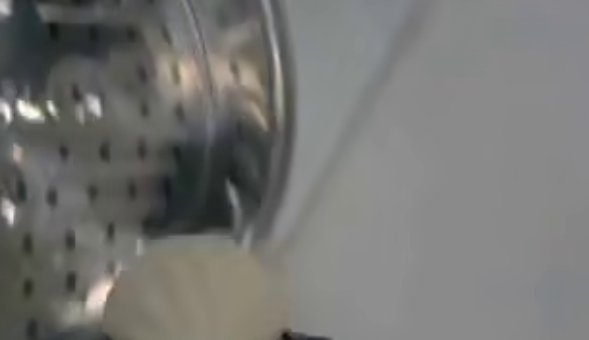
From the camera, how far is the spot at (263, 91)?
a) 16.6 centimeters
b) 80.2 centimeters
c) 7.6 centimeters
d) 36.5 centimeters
d) 36.5 centimeters
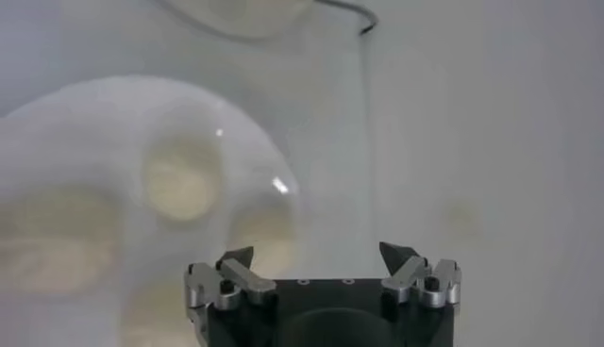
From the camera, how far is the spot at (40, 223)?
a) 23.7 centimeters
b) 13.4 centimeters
a) 23.7 centimeters
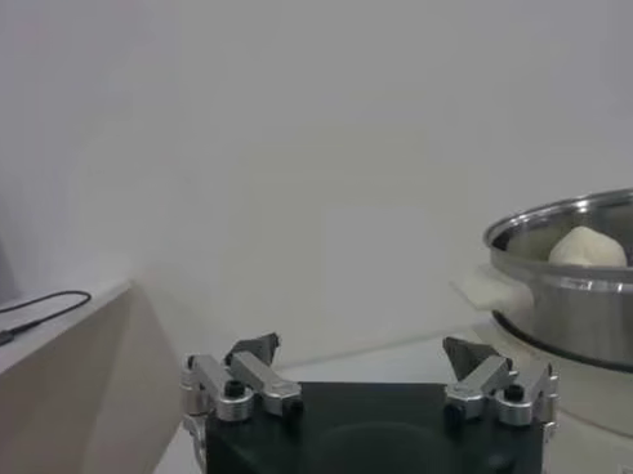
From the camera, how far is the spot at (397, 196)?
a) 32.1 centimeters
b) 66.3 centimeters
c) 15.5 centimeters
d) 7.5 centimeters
b) 66.3 centimeters
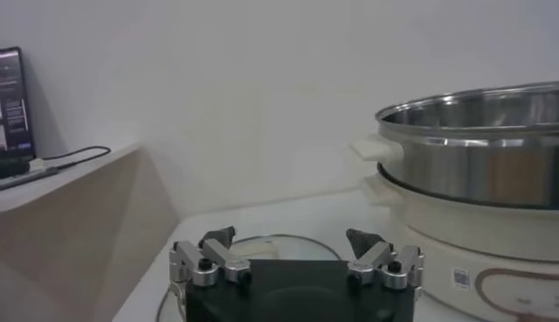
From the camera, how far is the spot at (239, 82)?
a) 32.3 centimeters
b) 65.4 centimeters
b) 65.4 centimeters
